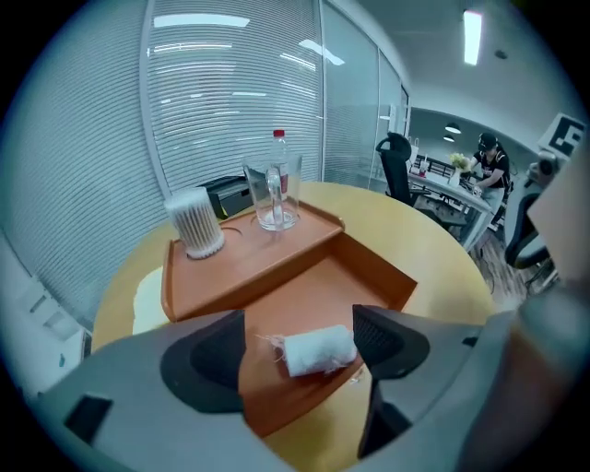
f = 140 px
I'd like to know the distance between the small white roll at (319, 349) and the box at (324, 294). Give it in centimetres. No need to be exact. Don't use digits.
nine centimetres

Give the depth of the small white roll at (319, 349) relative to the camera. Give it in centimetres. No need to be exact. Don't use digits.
ten centimetres

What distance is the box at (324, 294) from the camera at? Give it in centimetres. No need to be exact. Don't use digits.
eighteen centimetres

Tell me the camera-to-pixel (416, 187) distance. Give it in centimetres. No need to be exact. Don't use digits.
one hundred twelve centimetres

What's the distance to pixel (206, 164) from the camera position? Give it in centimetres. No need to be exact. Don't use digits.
fifty-seven centimetres

